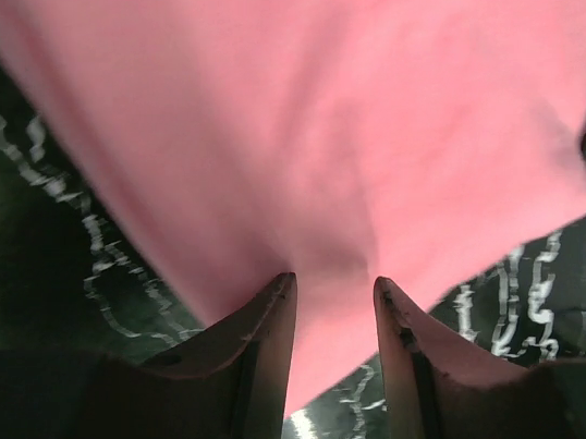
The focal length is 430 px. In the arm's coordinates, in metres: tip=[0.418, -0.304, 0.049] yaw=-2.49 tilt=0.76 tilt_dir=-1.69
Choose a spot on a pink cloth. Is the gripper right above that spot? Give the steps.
Pink cloth: pixel (340, 126)
Where the gripper would land: (305, 265)
Gap right in the picture ≈ 0.015 m
Gap up in the picture ≈ 0.051 m
Picture right, in the arm's axes = (cos(yaw), sin(yaw)) = (cos(-2.49), sin(-2.49)) = (-0.795, -0.606)
Picture up, in the arm's axes = (-sin(yaw), cos(yaw)) = (0.606, -0.795)
Move = gap right × picture right + gap up × picture up = 0.015 × (-0.795, -0.606) + 0.051 × (0.606, -0.795) = (0.019, -0.050) m
Goal = tip + move = (0.418, -0.304) + (0.019, -0.050) = (0.437, -0.354) m
Length of the move = √(0.019² + (-0.050)²) = 0.053 m
Lined up (within 0.02 m)? 0.053 ≥ 0.02, so no
